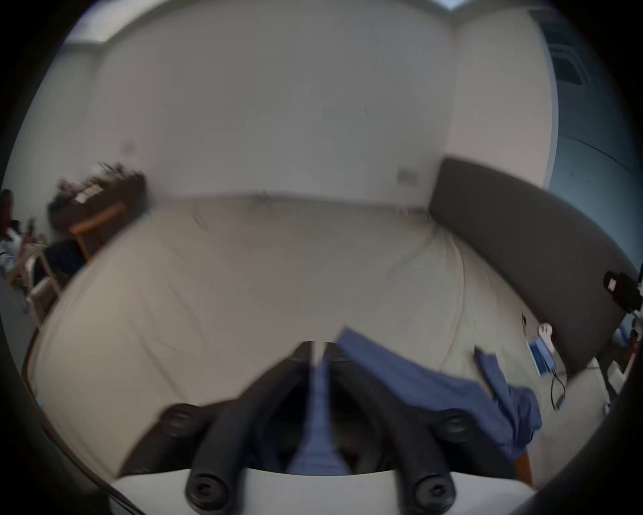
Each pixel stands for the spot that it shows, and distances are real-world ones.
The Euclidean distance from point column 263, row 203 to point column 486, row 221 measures 1171 mm.
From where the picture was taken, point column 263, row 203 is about 884 mm away.
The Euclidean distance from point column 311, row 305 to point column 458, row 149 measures 1379 mm.
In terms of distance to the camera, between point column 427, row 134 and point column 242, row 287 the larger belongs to point column 427, row 134.
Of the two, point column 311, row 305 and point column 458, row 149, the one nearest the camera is point column 311, row 305.
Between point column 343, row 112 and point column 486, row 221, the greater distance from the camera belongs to point column 343, row 112.
